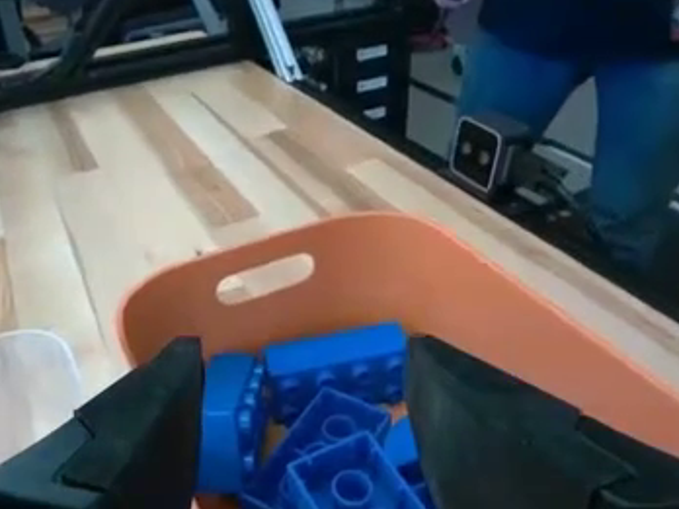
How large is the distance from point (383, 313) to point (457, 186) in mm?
200

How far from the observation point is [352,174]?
50.3 centimetres

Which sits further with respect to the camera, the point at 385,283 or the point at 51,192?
the point at 51,192

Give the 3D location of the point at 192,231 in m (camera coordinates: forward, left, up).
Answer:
(0.434, 0.104, 0.016)

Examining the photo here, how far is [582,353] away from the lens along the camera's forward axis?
9.06 inches

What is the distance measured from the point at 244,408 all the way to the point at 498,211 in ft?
0.88

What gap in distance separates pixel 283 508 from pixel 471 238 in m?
0.24

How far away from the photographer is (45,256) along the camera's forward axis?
16.08 inches

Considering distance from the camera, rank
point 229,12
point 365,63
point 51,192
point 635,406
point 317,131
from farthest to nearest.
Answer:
point 365,63, point 229,12, point 317,131, point 51,192, point 635,406

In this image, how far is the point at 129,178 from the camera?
50.9 centimetres

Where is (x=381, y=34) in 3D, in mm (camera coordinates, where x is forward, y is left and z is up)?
(847, -51, 289)

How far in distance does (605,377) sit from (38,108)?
2.105ft

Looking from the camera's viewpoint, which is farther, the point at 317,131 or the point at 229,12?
the point at 229,12

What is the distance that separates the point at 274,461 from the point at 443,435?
0.560ft

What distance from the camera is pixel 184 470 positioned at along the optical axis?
85 mm

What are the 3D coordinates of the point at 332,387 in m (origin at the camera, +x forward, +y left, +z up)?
(0.275, 0.004, -0.057)

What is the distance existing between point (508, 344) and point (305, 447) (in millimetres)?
90

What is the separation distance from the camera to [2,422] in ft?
0.82

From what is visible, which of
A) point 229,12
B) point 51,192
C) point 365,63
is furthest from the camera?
point 365,63

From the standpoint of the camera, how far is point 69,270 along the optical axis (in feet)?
1.29

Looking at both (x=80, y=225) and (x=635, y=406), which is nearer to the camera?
(x=635, y=406)

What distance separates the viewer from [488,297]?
0.865 ft

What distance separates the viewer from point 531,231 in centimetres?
42.7
